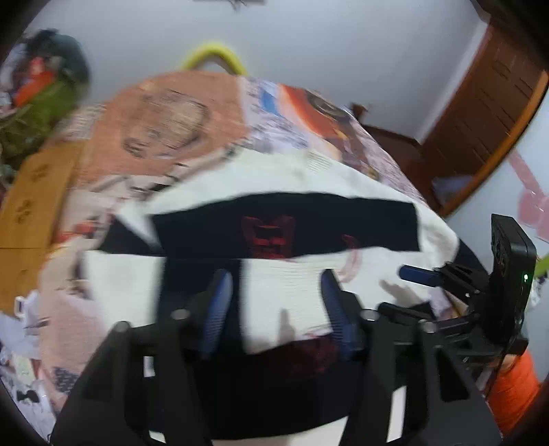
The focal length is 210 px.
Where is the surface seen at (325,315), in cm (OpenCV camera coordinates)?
(5.7, 10.7, 21.9)

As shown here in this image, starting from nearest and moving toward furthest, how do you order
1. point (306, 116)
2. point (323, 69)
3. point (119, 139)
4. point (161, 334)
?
1. point (161, 334)
2. point (119, 139)
3. point (306, 116)
4. point (323, 69)

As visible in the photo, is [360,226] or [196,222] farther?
[360,226]

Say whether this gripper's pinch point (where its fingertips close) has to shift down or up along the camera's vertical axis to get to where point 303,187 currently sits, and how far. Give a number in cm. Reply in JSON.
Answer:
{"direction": "up", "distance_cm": 8.8}

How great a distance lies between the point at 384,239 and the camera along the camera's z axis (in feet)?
0.93

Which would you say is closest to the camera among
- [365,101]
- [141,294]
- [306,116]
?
[141,294]

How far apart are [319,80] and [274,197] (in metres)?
1.39

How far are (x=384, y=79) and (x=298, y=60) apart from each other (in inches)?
29.86

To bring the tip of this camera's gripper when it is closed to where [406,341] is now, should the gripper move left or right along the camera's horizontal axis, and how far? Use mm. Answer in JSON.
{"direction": "right", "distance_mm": 52}

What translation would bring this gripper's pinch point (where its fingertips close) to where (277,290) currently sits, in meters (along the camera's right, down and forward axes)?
(0.003, 0.042, 0.097)

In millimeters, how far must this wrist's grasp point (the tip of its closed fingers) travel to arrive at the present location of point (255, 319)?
101

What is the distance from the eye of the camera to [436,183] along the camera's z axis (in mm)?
1466

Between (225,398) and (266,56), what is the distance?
1493 millimetres

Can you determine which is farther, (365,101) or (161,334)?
(365,101)

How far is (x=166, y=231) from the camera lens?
0.23 metres

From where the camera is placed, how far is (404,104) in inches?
57.87

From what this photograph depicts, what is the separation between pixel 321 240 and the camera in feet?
0.87

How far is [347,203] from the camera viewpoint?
0.31 m

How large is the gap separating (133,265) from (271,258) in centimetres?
15.9

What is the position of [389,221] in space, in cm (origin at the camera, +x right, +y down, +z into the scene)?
(18.1, 0.0, 29.8)

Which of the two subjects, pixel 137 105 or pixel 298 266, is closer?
pixel 298 266

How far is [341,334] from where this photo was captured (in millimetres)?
77

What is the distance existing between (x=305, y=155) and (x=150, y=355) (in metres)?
0.36

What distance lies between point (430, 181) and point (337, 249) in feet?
6.57

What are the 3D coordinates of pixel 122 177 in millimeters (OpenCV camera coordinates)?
(-306, -89, 334)

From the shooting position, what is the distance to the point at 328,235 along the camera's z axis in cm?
27.2

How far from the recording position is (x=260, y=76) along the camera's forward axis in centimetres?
114.7
